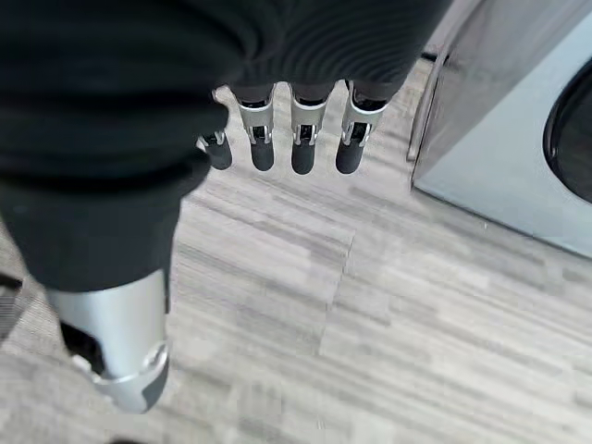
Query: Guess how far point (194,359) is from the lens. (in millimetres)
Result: 520 millimetres
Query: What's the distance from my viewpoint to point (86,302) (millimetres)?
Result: 76 millimetres
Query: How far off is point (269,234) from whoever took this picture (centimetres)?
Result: 63.3 centimetres
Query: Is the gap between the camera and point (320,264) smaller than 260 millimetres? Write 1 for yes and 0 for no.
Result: 0
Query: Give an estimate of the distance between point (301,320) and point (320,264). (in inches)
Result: 5.0 inches
